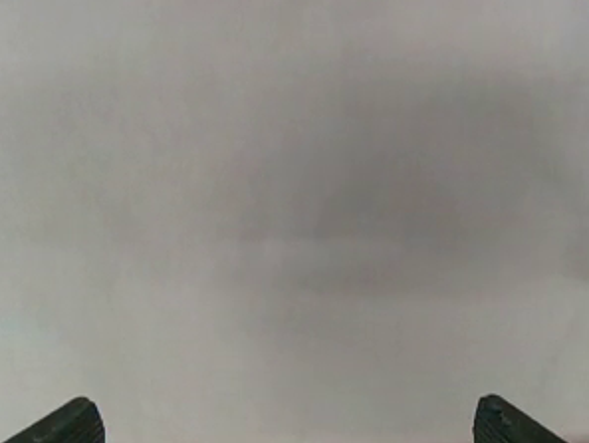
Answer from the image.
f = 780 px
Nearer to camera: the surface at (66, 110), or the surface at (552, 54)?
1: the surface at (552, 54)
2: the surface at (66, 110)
1: the surface at (552, 54)

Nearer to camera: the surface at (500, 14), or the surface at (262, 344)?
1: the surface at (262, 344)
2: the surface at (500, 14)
2: the surface at (500, 14)

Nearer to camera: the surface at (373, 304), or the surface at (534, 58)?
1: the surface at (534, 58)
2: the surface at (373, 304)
1: the surface at (534, 58)

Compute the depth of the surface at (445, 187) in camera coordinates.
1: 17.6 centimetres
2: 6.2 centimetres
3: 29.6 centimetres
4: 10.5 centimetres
1: 17.6 centimetres

